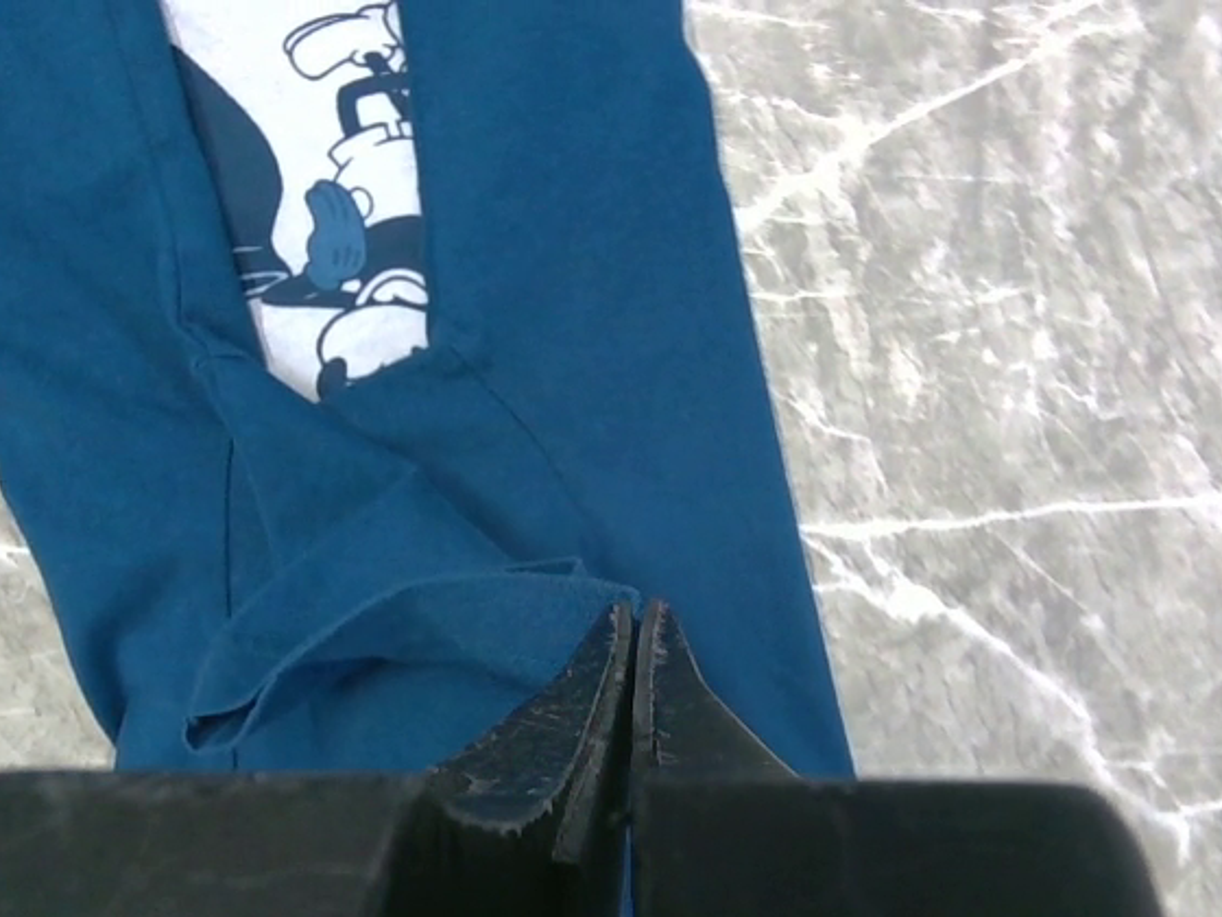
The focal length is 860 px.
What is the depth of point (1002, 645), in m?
0.302
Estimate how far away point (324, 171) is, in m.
0.258
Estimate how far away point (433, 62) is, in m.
0.250
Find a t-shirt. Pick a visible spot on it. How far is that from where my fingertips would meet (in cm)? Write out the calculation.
Where the fingertips would meet: at (638, 626), depth ≈ 14.9 cm
T-shirt: at (295, 86), depth ≈ 25.3 cm
Ahead = object depth - fingertip depth = 25.3 - 14.9 = 10.4 cm
Right of the fingertips ≈ -10.6 cm
Down from the fingertips ≈ -14.8 cm
Distance = √(ahead² + right² + down²) = √(10.4² + (-10.6)² + (-14.8)²) = 21.0 cm
